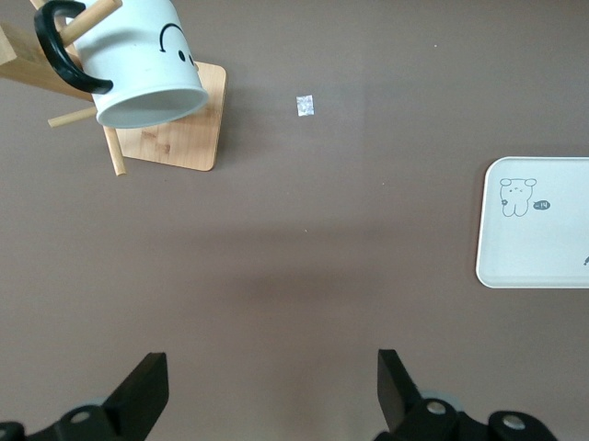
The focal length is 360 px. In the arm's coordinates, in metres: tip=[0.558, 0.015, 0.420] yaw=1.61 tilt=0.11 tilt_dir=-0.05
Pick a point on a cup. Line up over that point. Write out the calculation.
Cup: at (138, 64)
Spot straight below the gripper: (293, 210)
Offset right in the image: about -0.110 m
Offset up in the image: about 0.163 m
Image right, in the arm's axes = (cos(yaw), sin(yaw)) = (cos(1.61), sin(1.61)) = (-0.039, 0.999)
Image up, in the arm's axes = (-sin(yaw), cos(yaw)) = (-0.999, -0.039)
Move = offset right * image right + offset up * image up = -0.110 * (-0.039, 0.999) + 0.163 * (-0.999, -0.039) = (-0.159, -0.116) m
Goal = tip + move = (0.558, 0.015) + (-0.159, -0.116) = (0.399, -0.101) m
Distance to move = sqrt((-0.159)^2 + (-0.116)^2) = 0.197 m
Lined up already (within 0.02 m)? 0.197 >= 0.02, so no
